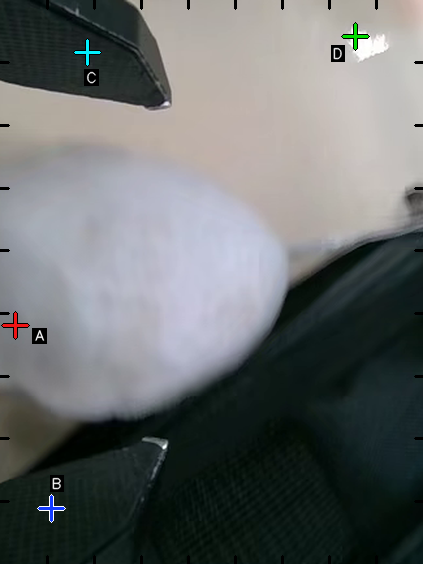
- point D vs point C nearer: point C
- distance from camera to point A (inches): 3
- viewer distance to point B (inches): 3
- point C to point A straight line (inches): 2
